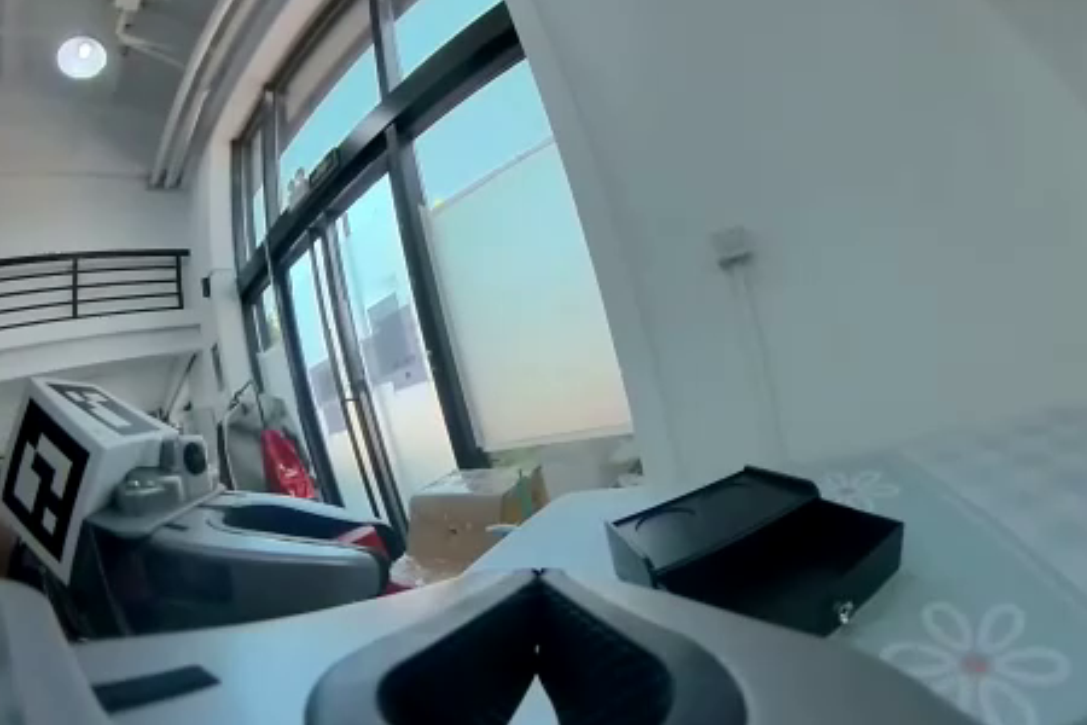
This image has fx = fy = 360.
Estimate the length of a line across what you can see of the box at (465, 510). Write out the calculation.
Real size ~ 53.9 cm
Endpoints: (410, 556), (521, 466)
Size in pixels = sqrt((521 - 410)**2 + (556 - 466)**2) = 143 px
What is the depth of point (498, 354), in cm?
158.3
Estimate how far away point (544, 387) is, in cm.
150.9
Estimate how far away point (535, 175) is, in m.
1.34
